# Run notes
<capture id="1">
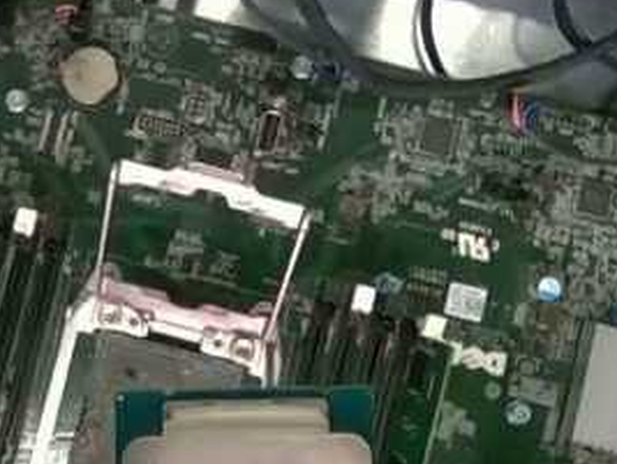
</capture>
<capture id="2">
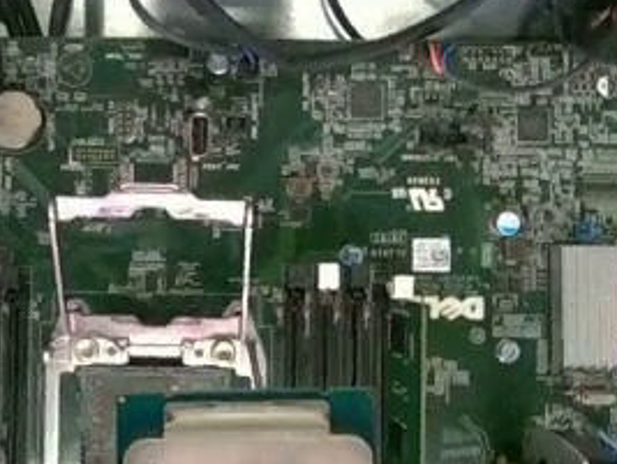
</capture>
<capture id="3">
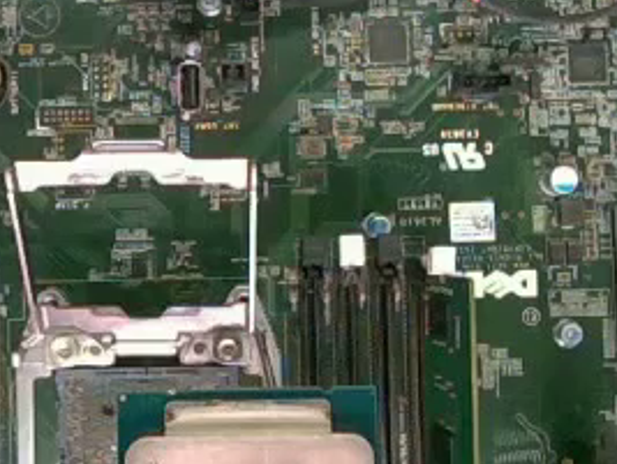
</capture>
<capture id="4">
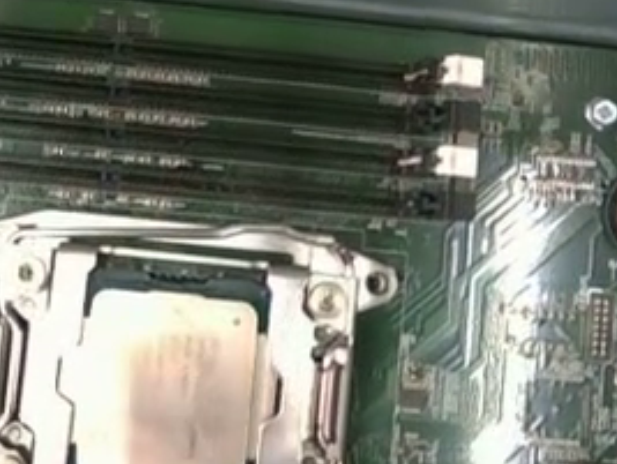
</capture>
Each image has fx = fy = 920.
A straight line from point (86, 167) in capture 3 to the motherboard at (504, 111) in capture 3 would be 5 inches long.
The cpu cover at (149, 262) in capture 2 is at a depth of 12 inches.
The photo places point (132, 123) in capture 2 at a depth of 12 inches.
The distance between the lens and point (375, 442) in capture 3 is 7 inches.
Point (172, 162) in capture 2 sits 12 inches from the camera.
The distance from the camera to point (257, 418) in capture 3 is 7 inches.
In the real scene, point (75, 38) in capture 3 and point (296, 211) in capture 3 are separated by 3 inches, point to point.
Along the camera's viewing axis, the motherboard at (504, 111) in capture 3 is 11 inches out.
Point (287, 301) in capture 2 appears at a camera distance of 12 inches.
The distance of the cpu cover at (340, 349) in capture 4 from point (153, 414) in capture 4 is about 2 inches.
